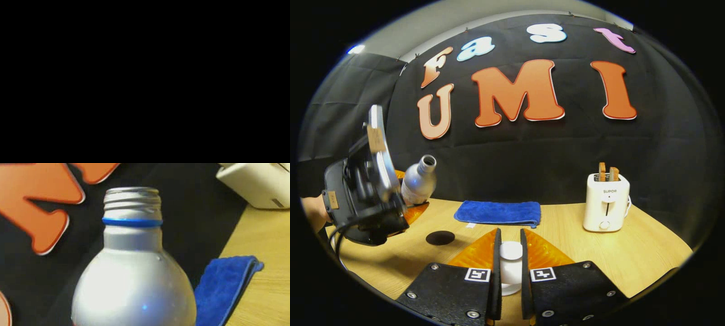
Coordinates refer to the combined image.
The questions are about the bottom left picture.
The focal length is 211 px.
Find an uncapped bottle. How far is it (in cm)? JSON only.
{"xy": [133, 309], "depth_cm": 8.1}
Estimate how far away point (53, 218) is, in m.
0.45
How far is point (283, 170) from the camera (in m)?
0.31
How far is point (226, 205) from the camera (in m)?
0.53
